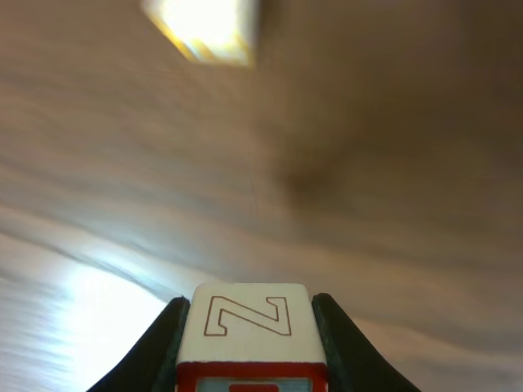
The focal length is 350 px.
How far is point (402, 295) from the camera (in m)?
0.160
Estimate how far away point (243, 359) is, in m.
0.068
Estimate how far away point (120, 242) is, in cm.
16.5
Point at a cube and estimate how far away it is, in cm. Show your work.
Pixel: (252, 348)
Edges: (182, 337), (319, 337)
Apparent span = 319 - 182 = 137 px
Real span ≈ 2.9 cm
Distance = focal length · real span / apparent span = 350 · 2.9 / 137 = 7.4 cm
